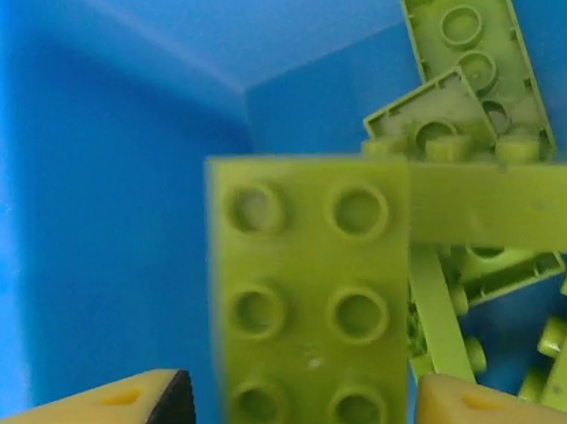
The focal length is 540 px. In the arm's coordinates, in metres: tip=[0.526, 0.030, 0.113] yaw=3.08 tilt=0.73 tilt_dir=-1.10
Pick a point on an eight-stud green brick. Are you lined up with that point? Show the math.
Eight-stud green brick: at (304, 316)
Where the gripper would land if lowered straight down: (302, 398)
Offset right in the picture ≈ 0.003 m
Offset up in the picture ≈ 0.014 m
Picture right, in the arm's axes = (cos(yaw), sin(yaw)) = (cos(3.08), sin(3.08)) = (-0.998, 0.062)
Picture up, in the arm's axes = (-sin(yaw), cos(yaw)) = (-0.062, -0.998)
Move = offset right × picture right + offset up × picture up = 0.003 × (-0.998, 0.062) + 0.014 × (-0.062, -0.998) = (-0.004, -0.014) m
Target = tip + move = (0.526, 0.030) + (-0.004, -0.014) = (0.522, 0.016) m
Length of the move = √((-0.004)² + (-0.014)²) = 0.015 m
Lined up (within 0.02 m)? 0.015 < 0.02, so yes
